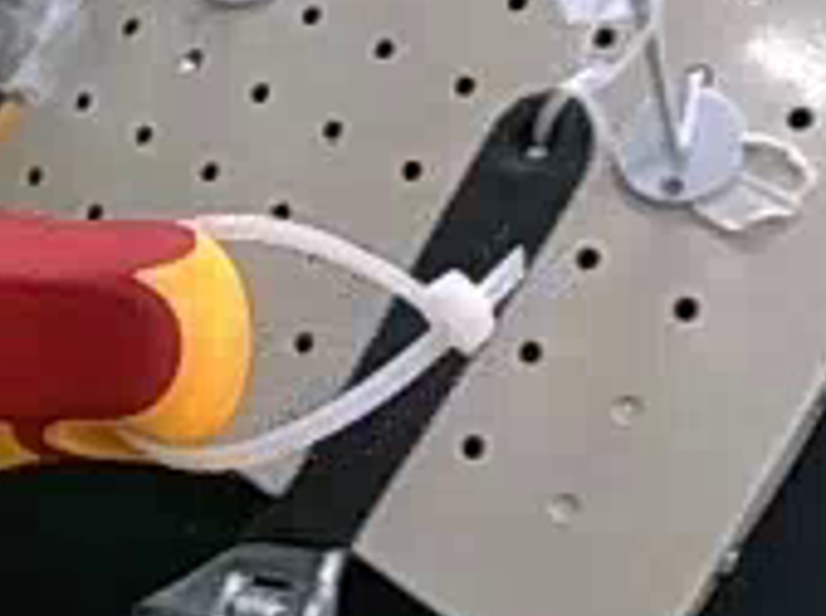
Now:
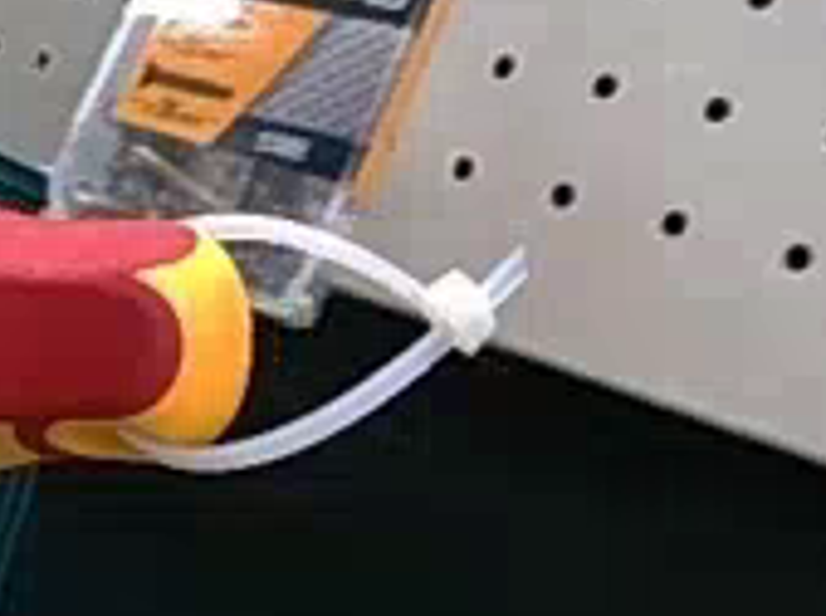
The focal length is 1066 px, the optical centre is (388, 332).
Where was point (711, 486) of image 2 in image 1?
[212, 502]
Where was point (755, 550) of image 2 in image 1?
hidden
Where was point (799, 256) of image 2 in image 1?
[309, 340]
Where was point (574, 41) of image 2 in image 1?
[198, 128]
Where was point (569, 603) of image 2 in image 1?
[95, 573]
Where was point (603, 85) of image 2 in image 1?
[213, 169]
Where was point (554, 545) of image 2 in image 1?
[95, 526]
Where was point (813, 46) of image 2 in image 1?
[357, 180]
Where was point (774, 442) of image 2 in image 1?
[253, 479]
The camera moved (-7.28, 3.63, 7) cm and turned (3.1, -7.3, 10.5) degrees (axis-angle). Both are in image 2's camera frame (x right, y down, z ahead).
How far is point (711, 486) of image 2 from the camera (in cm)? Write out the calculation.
In image 1: (212, 502)
Lens distortion: small
Without the rotation = (212, 502) rotated by (-3.1, 7.3, -10.5) degrees = (387, 576)
Shift in x = 387 - 711 = -324 px
Pixels from centre = 387 - 388 = -1 px
Depth = (focal length * move right - pixels from centre * move ahead) / shift = (1066 * (-7.28) - (-1) * 7) / (-324) = (-7760.48 - (-7)) / (-324) = -7753.48 / (-324) = 23.9 cm
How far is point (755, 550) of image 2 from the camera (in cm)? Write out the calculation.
In image 1: hidden, so can't triangulate
Estimated depth ≈ 23.2 cm
